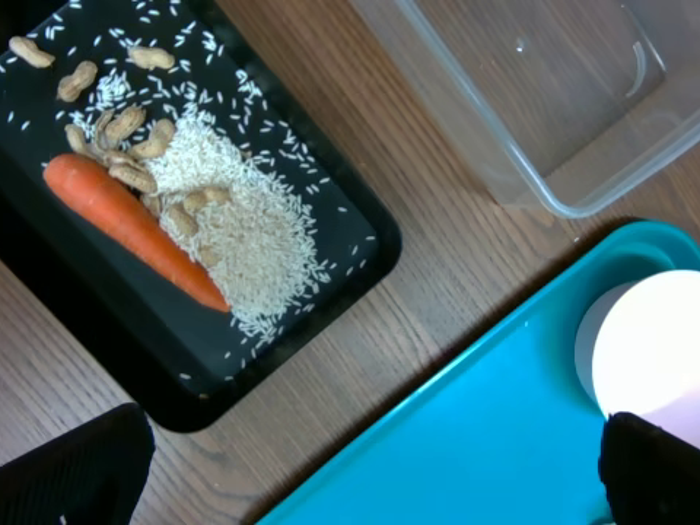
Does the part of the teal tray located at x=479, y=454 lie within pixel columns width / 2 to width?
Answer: yes
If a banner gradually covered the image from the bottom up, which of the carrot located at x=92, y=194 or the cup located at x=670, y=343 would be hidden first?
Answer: the cup
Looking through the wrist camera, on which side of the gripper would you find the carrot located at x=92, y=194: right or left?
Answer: left
